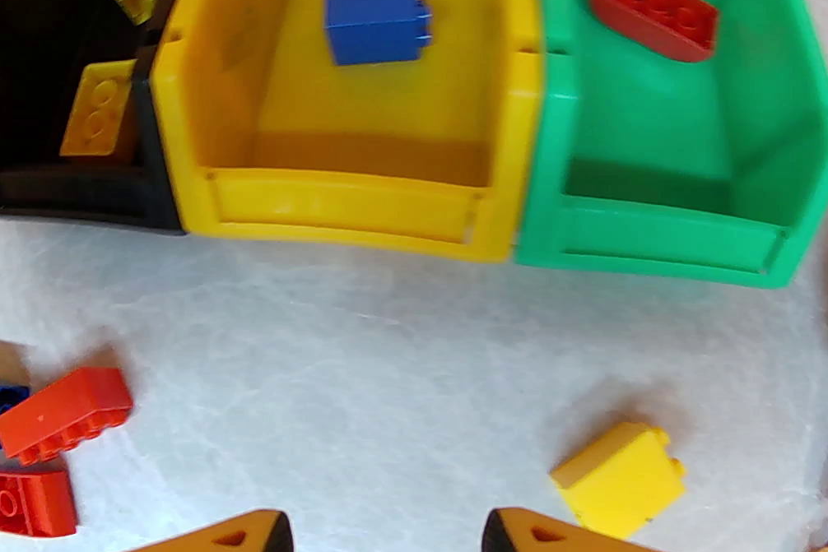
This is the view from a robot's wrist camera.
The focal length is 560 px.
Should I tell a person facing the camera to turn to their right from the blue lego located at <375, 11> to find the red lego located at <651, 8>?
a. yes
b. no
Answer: b. no
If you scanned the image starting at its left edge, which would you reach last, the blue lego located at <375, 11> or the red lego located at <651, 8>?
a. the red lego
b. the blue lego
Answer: a. the red lego
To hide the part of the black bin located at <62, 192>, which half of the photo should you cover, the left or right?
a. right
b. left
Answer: b. left
